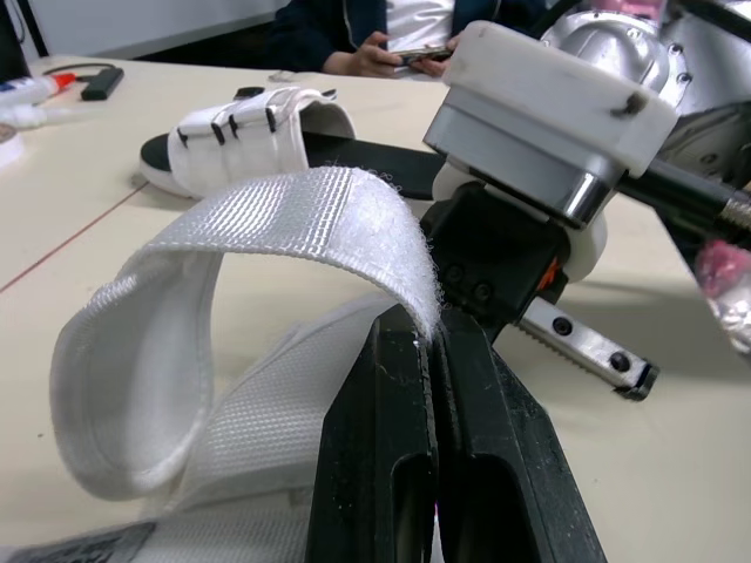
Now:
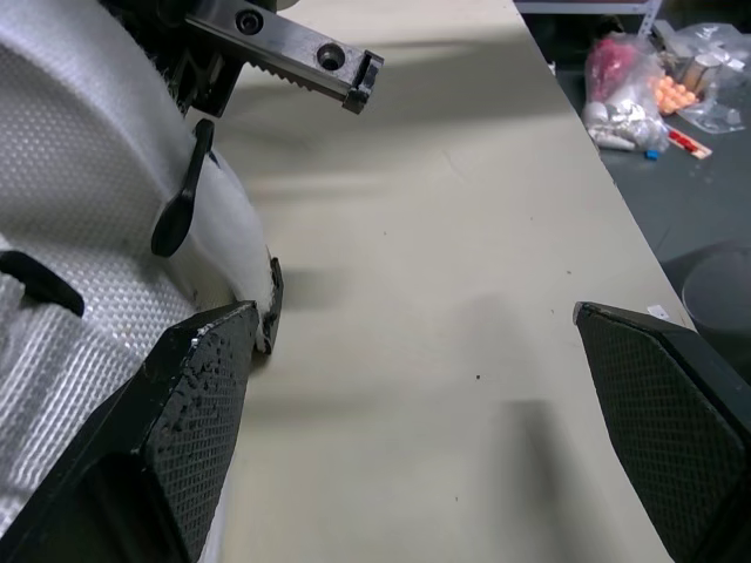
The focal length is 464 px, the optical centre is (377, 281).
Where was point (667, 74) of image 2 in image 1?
out of view
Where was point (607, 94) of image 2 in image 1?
[719, 292]
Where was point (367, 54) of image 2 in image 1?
[648, 365]
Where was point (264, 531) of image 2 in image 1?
out of view
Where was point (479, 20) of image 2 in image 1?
[656, 270]
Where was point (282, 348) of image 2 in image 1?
out of view
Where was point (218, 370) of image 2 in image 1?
on the gripper
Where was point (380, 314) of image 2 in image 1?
out of view
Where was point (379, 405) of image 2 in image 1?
out of view
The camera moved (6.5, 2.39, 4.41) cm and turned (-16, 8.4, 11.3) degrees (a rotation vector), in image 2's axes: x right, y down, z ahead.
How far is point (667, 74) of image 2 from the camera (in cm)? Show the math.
Same point in image 1: out of view, so can't triangulate
Depth by eye ≈ 132.9 cm
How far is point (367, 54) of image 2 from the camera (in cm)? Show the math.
Same point in image 1: (648, 365)
Lens distortion: small
Corrected for the turn = (648, 365) rotated by (16, -8.4, -11.3) degrees = (562, 189)
Disparity in x = 562 - 367 = 195 px
Pixels from centre = 562 - 377 = 185 px
Depth = (focal length · move right - pixels from centre · move ahead) / disparity = (464 · 6.5 - 185 · 4.41) / 195 = (3016 - 815.85) / 195 = 2200.15 / 195 = 11.3 cm
